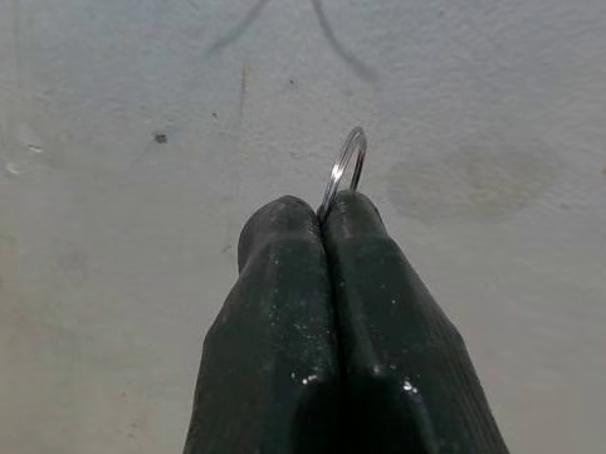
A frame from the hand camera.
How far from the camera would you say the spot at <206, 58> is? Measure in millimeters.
268

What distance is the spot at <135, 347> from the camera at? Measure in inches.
16.1

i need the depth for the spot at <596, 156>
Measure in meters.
0.229

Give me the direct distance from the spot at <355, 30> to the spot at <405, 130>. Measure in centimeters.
5.4

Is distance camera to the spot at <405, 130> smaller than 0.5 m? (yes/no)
Yes.

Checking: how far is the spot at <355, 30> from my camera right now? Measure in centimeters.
23.6

